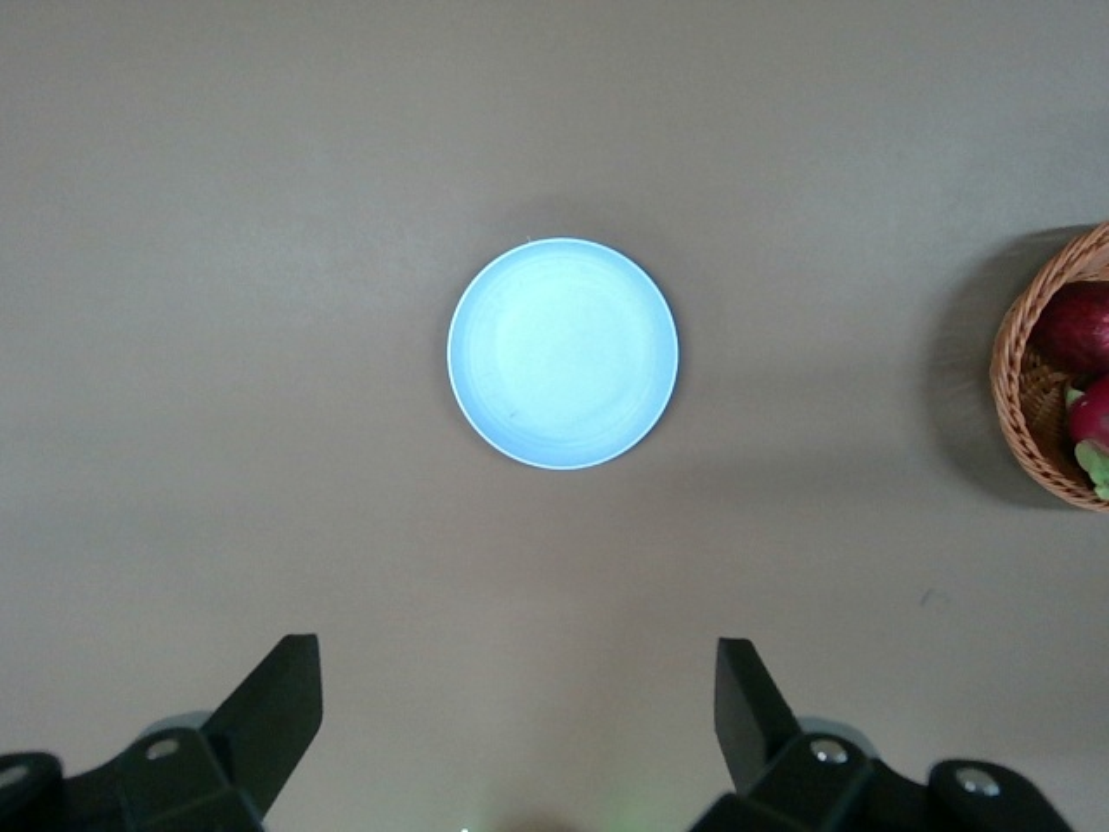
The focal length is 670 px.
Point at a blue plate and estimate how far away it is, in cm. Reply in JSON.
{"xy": [564, 337], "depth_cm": 59.5}
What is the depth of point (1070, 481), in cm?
54.8
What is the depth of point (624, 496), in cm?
62.7
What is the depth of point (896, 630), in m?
0.642
